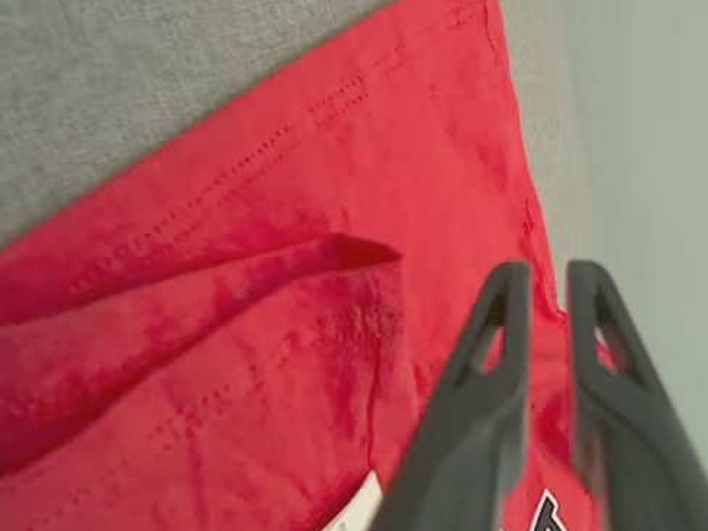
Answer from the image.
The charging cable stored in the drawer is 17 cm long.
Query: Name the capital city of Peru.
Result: Lima
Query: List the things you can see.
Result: Red stitched fabric, grey surface, gripper fingers
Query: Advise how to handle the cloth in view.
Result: Pinch it gently near an edge and lift slowly so it doesn't bunch up or snag.
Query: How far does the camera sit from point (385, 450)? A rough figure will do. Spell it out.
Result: Eighteen centimetres
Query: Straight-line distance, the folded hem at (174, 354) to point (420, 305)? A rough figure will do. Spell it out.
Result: Nine centimetres
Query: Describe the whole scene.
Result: A piece of red fabric with stitched edges, probably a garment, lies partly folded on a grey textured surface. Two grey gripper fingers reach over it from the lower right, and parts of a pale and black print show near the bottom.
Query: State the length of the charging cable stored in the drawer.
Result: 17 cm
